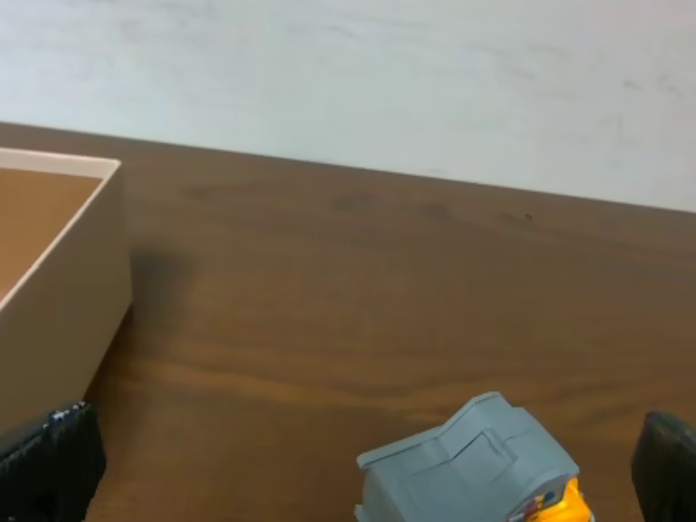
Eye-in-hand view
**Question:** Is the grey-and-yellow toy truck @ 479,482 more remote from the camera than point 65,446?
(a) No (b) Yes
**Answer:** b

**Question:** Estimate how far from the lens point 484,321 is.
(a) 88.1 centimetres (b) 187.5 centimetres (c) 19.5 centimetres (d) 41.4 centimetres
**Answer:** d

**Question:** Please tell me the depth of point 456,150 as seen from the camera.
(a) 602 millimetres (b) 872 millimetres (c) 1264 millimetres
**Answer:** a

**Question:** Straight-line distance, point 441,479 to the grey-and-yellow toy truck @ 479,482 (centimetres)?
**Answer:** 1.4 centimetres.

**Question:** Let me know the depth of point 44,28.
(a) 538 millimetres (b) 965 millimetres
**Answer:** a

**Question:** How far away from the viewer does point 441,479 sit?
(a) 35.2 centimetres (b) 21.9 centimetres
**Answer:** b

